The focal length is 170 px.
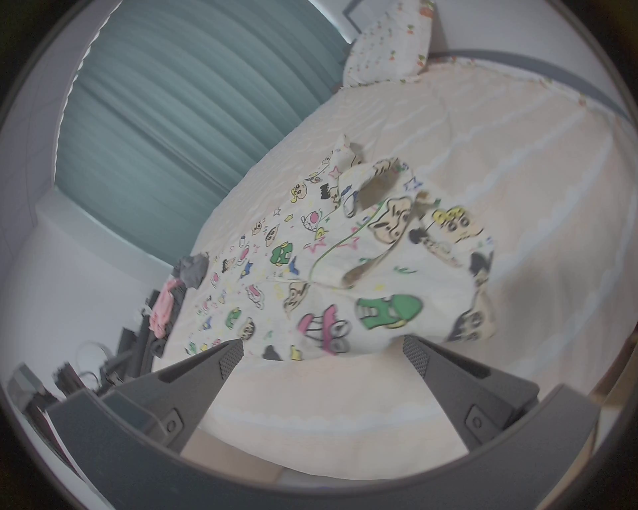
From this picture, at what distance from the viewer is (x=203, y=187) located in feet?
4.759

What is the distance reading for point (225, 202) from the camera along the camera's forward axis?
1.132 metres

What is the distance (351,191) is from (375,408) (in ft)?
0.714

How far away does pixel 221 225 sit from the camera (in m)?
0.818

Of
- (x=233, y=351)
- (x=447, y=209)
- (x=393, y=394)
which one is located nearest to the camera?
(x=233, y=351)

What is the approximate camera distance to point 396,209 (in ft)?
0.532

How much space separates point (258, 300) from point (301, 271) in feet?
0.415

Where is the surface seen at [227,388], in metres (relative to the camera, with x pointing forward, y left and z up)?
(0.217, 0.149, -0.217)

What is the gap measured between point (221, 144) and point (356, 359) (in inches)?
69.15

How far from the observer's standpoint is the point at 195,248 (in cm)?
114.7

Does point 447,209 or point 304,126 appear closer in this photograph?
point 447,209

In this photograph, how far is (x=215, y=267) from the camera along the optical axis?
1.565 feet

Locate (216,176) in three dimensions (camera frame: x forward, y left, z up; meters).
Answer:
(1.411, 0.980, 0.759)

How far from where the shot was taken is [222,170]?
1388 millimetres

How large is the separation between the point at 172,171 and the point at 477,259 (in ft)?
6.813

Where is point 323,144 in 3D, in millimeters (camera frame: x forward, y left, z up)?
(446, -14, 321)

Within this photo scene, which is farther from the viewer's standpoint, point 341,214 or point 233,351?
point 341,214

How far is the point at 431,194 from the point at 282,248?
24.2cm

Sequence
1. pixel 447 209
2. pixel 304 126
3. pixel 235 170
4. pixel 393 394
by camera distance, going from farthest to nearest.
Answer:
pixel 235 170 → pixel 304 126 → pixel 447 209 → pixel 393 394

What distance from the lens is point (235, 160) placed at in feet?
4.458

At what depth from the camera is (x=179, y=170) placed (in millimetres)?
1263

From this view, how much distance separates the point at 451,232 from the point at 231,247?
50.6 cm

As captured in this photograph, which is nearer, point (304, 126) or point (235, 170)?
point (304, 126)
